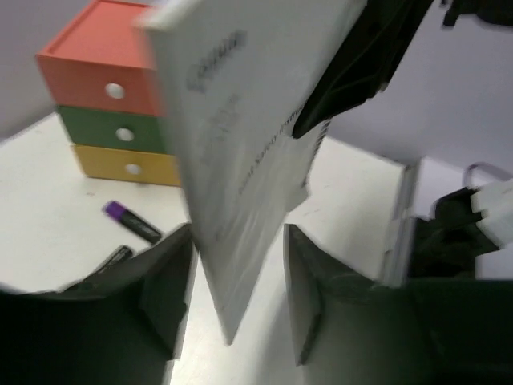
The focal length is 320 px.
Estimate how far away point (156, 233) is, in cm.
48.3
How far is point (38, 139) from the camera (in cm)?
59.8
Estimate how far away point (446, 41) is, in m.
0.54
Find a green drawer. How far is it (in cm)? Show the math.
Position in the image: (91, 127)
Endpoints: (64, 124), (160, 134)
Size in the image = √((160 - 64)² + (134 - 124)²) = 97 px
True size ≈ 14.2 cm
Distance from the camera = focal length · true size / size in the image = 320 · 14.2 / 97 = 46.8 cm
